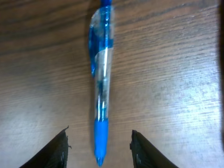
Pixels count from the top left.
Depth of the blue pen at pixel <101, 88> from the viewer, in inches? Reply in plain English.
The depth of the blue pen at pixel <101, 88> is 4.4 inches.
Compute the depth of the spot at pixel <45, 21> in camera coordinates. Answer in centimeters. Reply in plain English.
Seen from the camera, the spot at pixel <45, 21> lies at a depth of 10.0 centimeters.
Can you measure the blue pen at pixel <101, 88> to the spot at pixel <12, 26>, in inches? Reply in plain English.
Straight-line distance, the blue pen at pixel <101, 88> to the spot at pixel <12, 26>: 3.1 inches.
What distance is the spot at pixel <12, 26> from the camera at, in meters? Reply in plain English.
Relative to the camera, the spot at pixel <12, 26> sits at a depth of 0.102 meters.
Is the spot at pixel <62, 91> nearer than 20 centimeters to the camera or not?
yes
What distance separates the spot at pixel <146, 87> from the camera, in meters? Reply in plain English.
The spot at pixel <146, 87> is at a depth of 0.118 meters.
